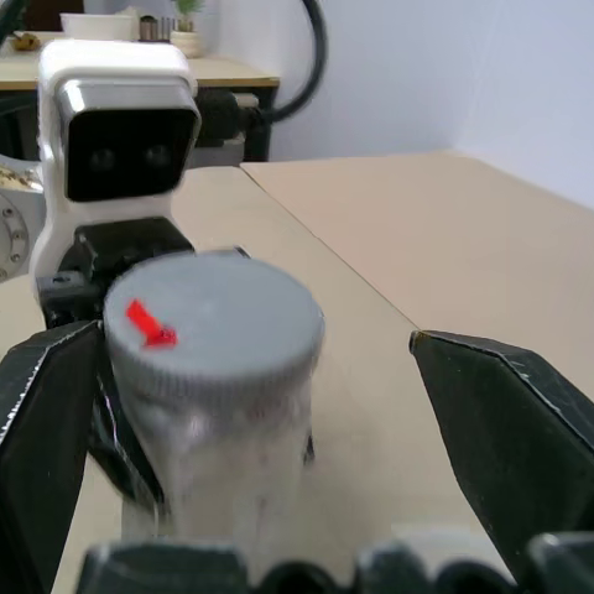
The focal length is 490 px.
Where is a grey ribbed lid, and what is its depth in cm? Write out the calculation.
Pixel: (248, 322)
Edge pixels: (105, 326), (323, 326)
Size in pixels = 323 - 105 = 218 px
Physical size: about 4.5 cm
Distance from the camera = focal length * physical size / size in pixels = 490 * 4.5 / 218 = 10.1 cm
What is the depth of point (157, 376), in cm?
9.0
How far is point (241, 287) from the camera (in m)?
0.115
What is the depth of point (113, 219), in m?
0.165
